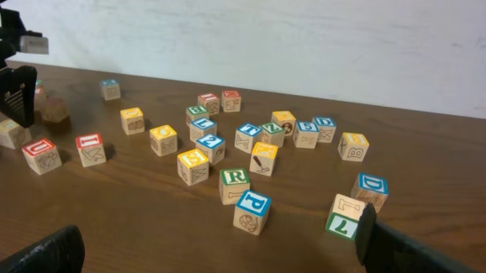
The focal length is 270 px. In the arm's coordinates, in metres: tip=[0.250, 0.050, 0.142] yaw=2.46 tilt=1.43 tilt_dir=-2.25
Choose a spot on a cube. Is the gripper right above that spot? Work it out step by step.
Cube: pixel (252, 205)
Spot straight below the gripper: below the picture
Gap right in the picture: about 0.038 m
Gap up in the picture: about 0.143 m
Picture right, in the arm's axes = (cos(yaw), sin(yaw)) = (cos(2.46), sin(2.46)) = (-0.777, 0.630)
Picture up, in the arm's axes = (-sin(yaw), cos(yaw)) = (-0.630, -0.777)
Move = gap right * picture right + gap up * picture up = 0.038 * (-0.777, 0.630) + 0.143 * (-0.630, -0.777) = (-0.120, -0.087) m
New position = tip + move = (0.250, 0.050) + (-0.120, -0.087) = (0.130, -0.037) m
Length of the move = sqrt((-0.120)^2 + (-0.087)^2) = 0.148 m
Lined up (within 0.02 m)? 0.148 >= 0.02, so no
